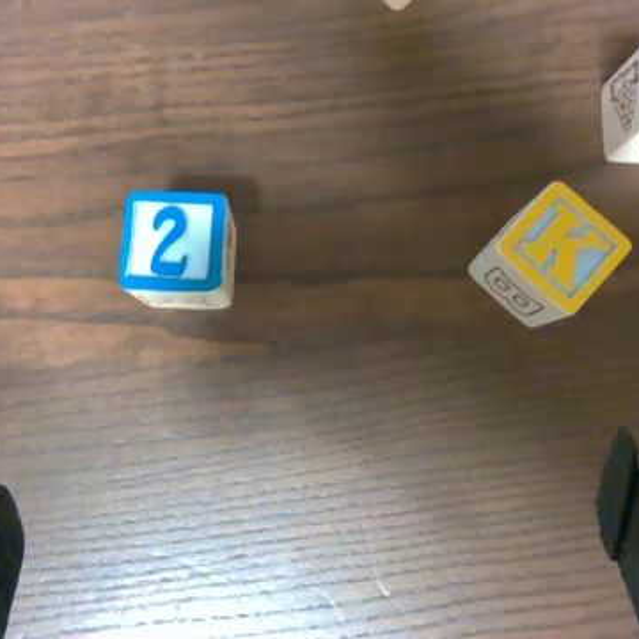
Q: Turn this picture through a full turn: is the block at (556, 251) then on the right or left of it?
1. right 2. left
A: 1. right
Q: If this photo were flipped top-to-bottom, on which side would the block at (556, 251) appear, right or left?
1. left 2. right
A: 2. right
